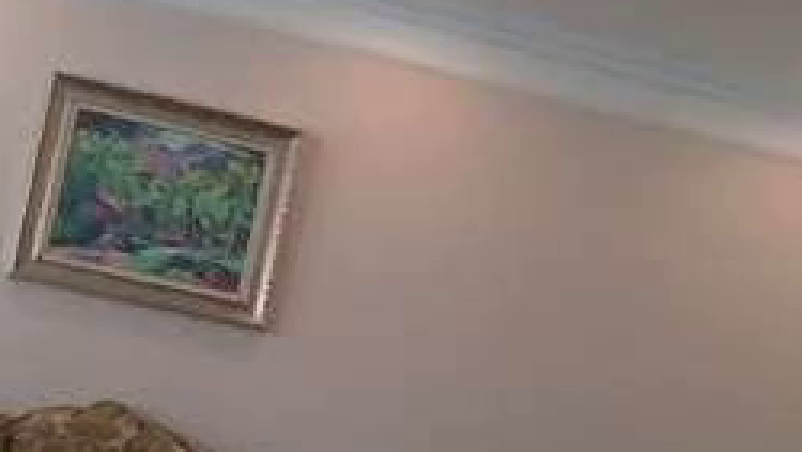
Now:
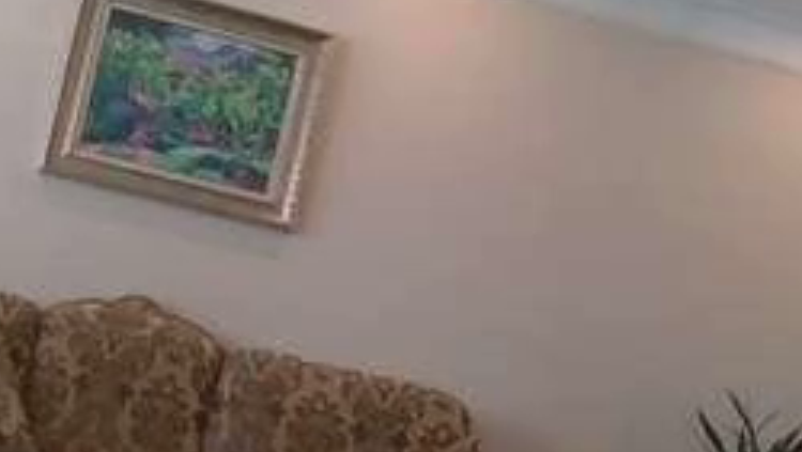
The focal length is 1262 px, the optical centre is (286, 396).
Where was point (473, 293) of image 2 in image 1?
[449, 387]
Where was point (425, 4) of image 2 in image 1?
[395, 97]
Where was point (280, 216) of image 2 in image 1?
[253, 316]
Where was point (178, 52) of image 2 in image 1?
[146, 152]
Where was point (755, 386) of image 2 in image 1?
out of view
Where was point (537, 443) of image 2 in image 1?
out of view
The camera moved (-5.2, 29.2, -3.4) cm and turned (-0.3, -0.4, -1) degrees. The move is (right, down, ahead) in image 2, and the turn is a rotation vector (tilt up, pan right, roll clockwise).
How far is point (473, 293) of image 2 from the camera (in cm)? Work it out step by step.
In image 1: (449, 387)
Lens distortion: small
Corrected for the turn = (449, 387) rotated by (0.3, 0.4, 1) degrees = (458, 383)
Shift in y = 383 - 293 = 90 px
Pixels from centre = 383 - 396 = -13 px
Depth = (focal length * move down - pixels from centre * move ahead) / shift = (1262 * 29.2 - (-13) * (-3.4)) / 90 = (36850.4 - 44.2) / 90 = 36806.2 / 90 = 409.0 cm
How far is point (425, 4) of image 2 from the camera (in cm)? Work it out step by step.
In image 1: (395, 97)
Lens distortion: small
Corrected for the turn = (395, 97) rotated by (0.3, 0.4, 1) degrees = (409, 92)
Shift in y = 92 - 4 = 88 px
Pixels from centre = 92 - 396 = -304 px
Depth = (focal length * move down - pixels from centre * move ahead) / shift = (1262 * 29.2 - (-304) * (-3.4)) / 88 = (36850.4 - 1033.6) / 88 = 35816.8 / 88 = 407.0 cm
